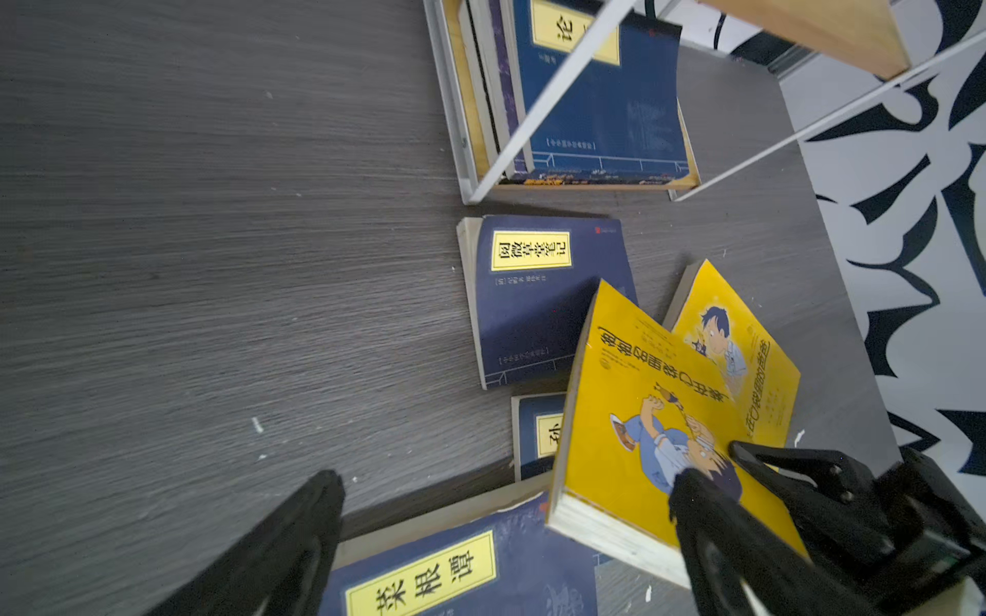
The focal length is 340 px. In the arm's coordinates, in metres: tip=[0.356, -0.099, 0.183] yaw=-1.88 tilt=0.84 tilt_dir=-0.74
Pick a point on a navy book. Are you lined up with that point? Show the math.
Navy book: pixel (535, 262)
Where the gripper would land if lowered straight down: (400, 436)
Offset right in the image ≈ 0.099 m
Offset up in the image ≈ 0.130 m
Image right, in the arm's axes = (cos(yaw), sin(yaw)) = (cos(-1.88), sin(-1.88)) = (-0.304, -0.953)
Image up, in the arm's axes = (-sin(yaw), cos(yaw)) = (0.953, -0.304)
Move = offset right × image right + offset up × image up = 0.099 × (-0.304, -0.953) + 0.130 × (0.953, -0.304) = (0.094, -0.134) m
Target = tip + move = (0.356, -0.099) + (0.094, -0.134) = (0.450, -0.233) m
Length of the move = √(0.094² + (-0.134)²) = 0.164 m
Lined up (within 0.02 m)? 0.164 ≥ 0.02, so no
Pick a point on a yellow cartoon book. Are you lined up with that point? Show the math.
Yellow cartoon book: pixel (710, 317)
Where the gripper would land if lowered straight down: (400, 436)
Offset right in the image ≈ 0.331 m
Offset up in the image ≈ 0.107 m
Image right, in the arm's axes = (cos(yaw), sin(yaw)) = (cos(-1.88), sin(-1.88)) = (-0.304, -0.953)
Image up, in the arm's axes = (-sin(yaw), cos(yaw)) = (0.953, -0.304)
Move = offset right × image right + offset up × image up = 0.331 × (-0.304, -0.953) + 0.107 × (0.953, -0.304) = (0.001, -0.348) m
Target = tip + move = (0.356, -0.099) + (0.001, -0.348) = (0.357, -0.447) m
Length of the move = √(0.001² + (-0.348)²) = 0.348 m
Lined up (within 0.02 m)? 0.348 ≥ 0.02, so no
